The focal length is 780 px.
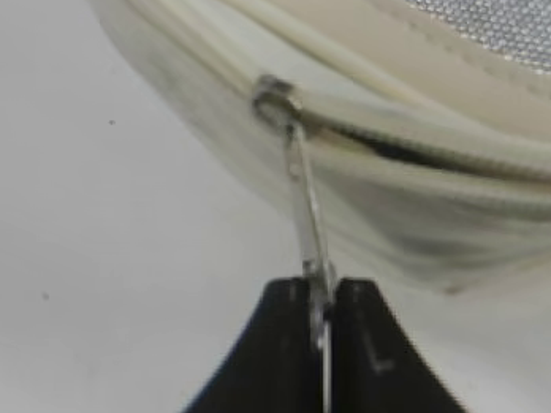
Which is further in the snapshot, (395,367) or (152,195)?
(152,195)

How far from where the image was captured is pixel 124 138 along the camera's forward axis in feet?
0.94

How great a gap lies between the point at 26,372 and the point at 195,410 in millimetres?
197

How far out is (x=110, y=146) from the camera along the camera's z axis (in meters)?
0.29

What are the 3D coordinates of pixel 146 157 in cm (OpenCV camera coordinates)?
(-4.7, -1.8, 28.3)

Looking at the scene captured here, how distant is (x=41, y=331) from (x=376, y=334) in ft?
0.63

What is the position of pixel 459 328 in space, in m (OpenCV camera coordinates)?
(0.056, 0.037, 0.240)

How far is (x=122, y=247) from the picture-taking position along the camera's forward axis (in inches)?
10.74

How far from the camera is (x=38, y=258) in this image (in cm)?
27.8

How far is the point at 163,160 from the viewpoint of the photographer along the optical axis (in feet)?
0.92

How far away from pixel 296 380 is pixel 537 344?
0.16 meters

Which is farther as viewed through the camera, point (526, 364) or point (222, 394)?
point (526, 364)

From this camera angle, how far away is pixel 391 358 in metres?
0.10

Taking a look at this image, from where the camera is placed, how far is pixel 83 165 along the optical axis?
0.943 ft

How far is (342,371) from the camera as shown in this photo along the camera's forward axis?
100mm

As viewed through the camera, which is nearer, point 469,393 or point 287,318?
point 287,318

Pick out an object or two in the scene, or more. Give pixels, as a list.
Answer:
- zipper (461, 152)
